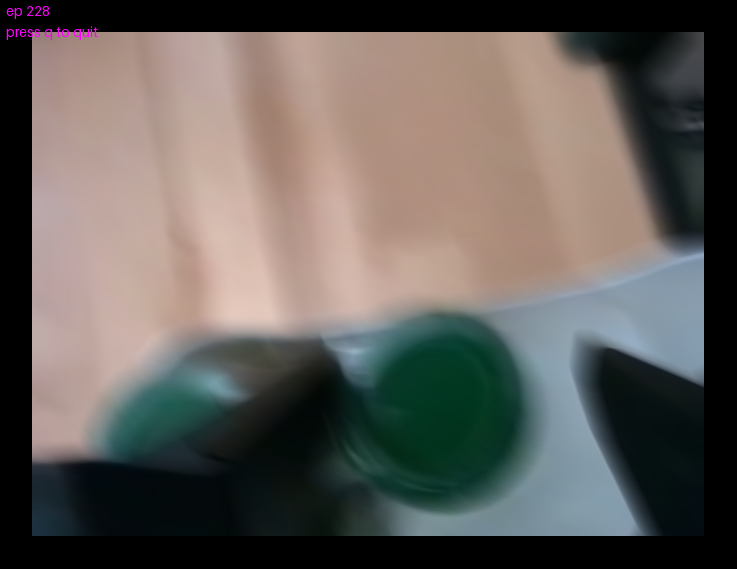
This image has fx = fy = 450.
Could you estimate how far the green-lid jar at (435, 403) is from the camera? I'd say 9.5cm.
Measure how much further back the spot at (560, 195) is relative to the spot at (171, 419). Something like 9.9cm.
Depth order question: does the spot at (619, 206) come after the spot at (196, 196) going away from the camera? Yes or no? No
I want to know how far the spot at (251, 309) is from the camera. 23.0cm from the camera.
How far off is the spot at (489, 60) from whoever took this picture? Approximately 22.7cm.
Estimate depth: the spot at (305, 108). It's about 23.9cm away.
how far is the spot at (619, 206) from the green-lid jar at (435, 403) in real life Estimated: 16.7cm.
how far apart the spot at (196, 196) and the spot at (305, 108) ~7.2cm
